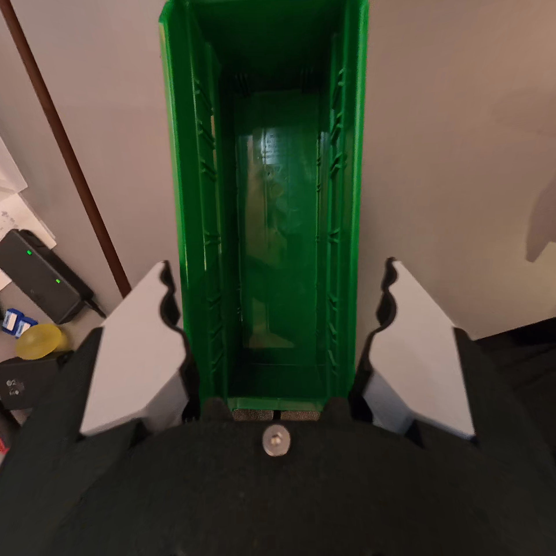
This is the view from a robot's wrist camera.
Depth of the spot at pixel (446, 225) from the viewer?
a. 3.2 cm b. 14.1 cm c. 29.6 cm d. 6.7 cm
c
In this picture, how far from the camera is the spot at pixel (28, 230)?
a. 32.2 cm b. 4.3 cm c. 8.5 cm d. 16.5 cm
a
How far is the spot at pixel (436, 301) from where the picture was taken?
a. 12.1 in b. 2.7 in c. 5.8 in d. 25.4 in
a
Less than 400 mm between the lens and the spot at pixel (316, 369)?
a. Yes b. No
a
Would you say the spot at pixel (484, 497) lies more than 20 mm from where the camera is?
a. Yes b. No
a
